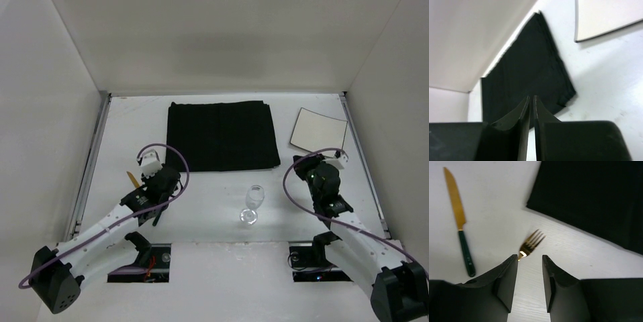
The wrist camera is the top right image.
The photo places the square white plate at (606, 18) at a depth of 265 mm.
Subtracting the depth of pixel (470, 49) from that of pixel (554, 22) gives -250 mm.
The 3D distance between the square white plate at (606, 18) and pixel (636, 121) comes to 199 mm.
